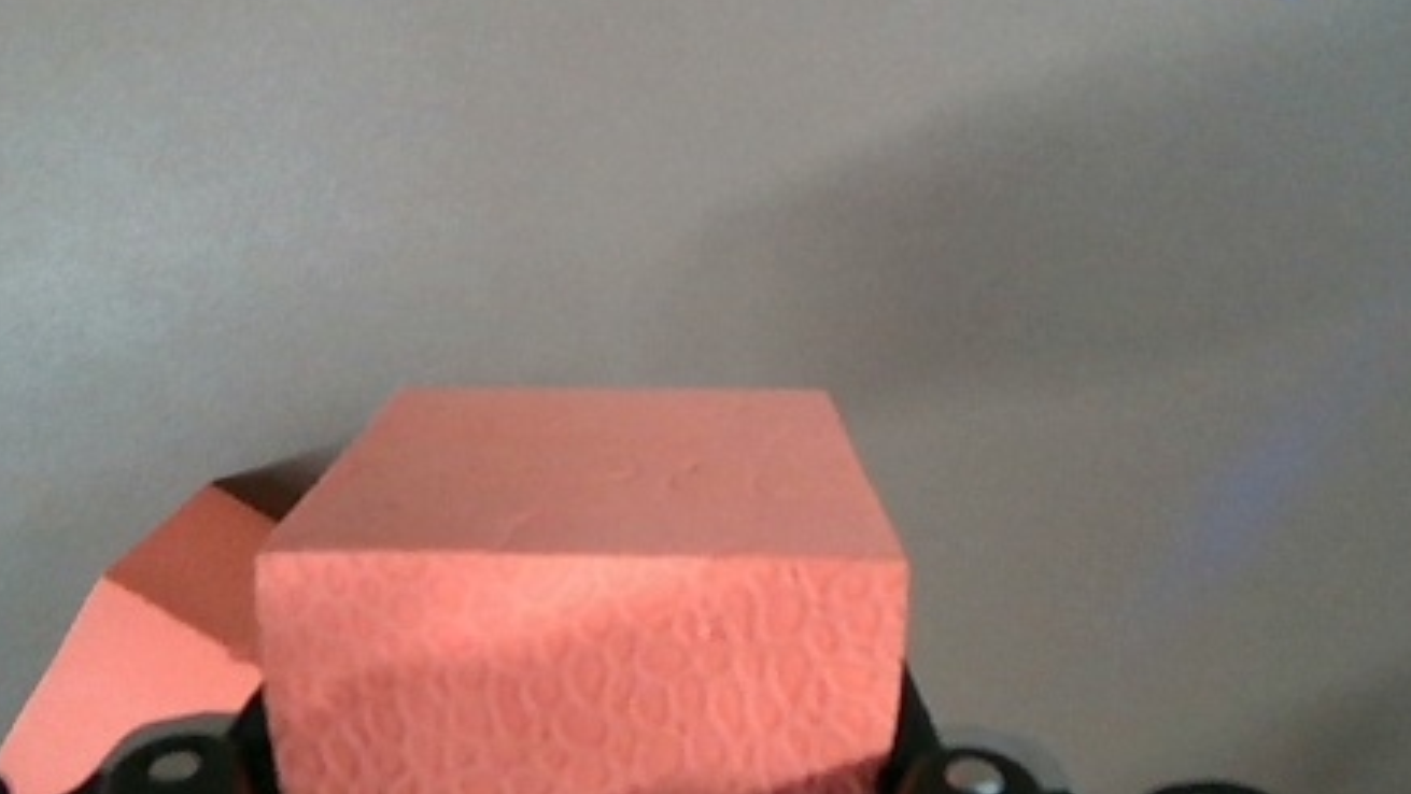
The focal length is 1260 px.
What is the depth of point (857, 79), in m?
0.298
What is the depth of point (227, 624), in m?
0.262
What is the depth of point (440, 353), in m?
0.307
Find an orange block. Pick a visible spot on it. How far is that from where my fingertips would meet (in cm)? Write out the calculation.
Where the fingertips would meet: at (603, 693), depth ≈ 16.4 cm
Orange block: at (582, 627), depth ≈ 11.4 cm
Ahead = object depth - fingertip depth = 11.4 - 16.4 = -5.0 cm
Right of the fingertips ≈ 0.1 cm
Down from the fingertips ≈ -2.5 cm
Distance = √(ahead² + right² + down²) = √((-5.0)² + 0.1² + (-2.5)²) = 5.6 cm
